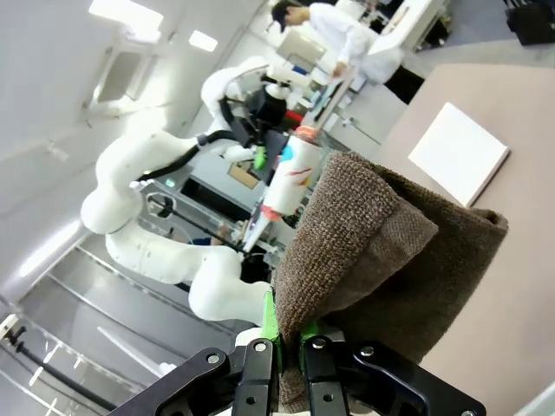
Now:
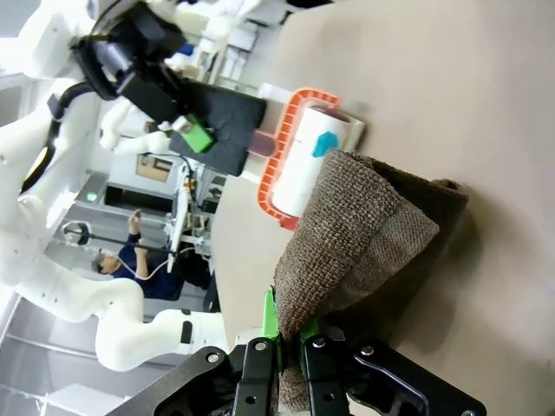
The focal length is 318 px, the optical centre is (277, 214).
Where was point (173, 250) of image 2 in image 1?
[246, 250]
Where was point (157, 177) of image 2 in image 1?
[246, 182]
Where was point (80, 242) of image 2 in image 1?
[160, 214]
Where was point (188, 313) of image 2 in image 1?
hidden
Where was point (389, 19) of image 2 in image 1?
[533, 86]
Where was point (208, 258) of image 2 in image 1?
[272, 271]
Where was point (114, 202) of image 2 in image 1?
[188, 194]
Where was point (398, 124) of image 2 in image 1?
[534, 152]
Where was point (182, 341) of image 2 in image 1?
hidden
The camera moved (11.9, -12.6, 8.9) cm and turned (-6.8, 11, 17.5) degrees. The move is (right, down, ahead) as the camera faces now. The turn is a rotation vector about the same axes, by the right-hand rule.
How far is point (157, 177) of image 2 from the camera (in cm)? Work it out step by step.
In image 1: (246, 182)
Lens distortion: too large to triangulate
Depth ≈ 281.7 cm
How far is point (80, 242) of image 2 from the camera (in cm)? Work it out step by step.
In image 1: (160, 214)
Lens distortion: too large to triangulate
Depth ≈ 190.1 cm
